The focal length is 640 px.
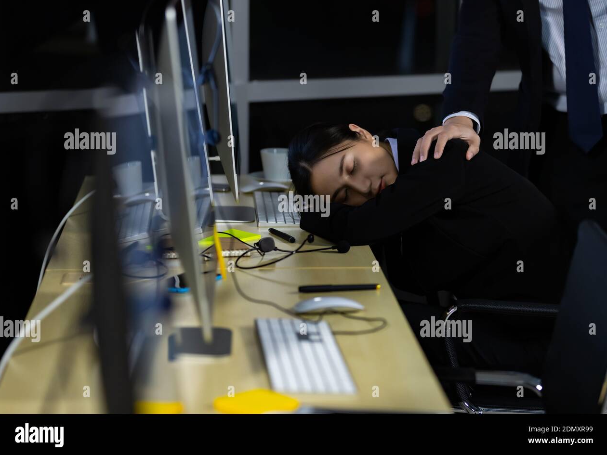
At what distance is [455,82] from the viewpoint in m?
2.02

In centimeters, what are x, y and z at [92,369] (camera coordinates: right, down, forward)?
(-33, 22, 98)

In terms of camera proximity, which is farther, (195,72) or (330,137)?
(330,137)

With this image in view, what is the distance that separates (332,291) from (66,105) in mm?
1463

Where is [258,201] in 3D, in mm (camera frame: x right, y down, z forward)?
(-151, -90, 2156)

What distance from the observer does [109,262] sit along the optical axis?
2.12ft

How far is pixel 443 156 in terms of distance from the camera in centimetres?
166

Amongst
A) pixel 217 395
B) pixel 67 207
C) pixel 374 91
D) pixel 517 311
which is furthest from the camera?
pixel 374 91

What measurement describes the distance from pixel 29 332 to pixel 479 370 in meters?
0.82

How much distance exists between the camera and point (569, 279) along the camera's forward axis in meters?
1.12

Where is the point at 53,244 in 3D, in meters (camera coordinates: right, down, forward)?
(-0.68, 0.05, 1.72)

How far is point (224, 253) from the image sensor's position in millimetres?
1574

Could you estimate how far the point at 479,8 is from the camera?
207cm

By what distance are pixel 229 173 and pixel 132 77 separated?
3.32ft

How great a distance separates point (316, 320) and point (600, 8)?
1.43m

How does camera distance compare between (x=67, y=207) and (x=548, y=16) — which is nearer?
(x=548, y=16)

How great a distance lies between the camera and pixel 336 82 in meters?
2.94

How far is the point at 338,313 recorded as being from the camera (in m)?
1.22

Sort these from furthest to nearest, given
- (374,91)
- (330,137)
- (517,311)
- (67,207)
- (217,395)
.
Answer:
1. (374,91)
2. (67,207)
3. (330,137)
4. (517,311)
5. (217,395)

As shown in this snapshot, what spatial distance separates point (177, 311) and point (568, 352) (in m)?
0.71

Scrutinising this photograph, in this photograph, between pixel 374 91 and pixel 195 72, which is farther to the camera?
pixel 374 91

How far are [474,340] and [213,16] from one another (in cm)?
102

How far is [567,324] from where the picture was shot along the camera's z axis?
1.10 m
